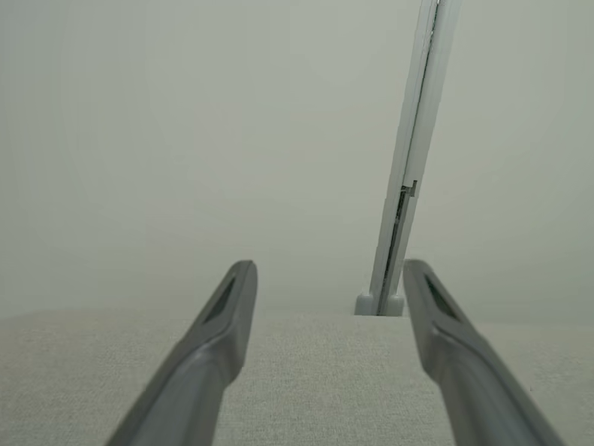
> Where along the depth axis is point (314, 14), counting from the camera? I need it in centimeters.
62.5 cm
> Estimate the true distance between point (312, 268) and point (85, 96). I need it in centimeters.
51.2 cm
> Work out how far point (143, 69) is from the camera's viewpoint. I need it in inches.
25.2 in
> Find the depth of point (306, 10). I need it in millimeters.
622 mm
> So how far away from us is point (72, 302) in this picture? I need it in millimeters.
773 mm
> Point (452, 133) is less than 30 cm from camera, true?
no
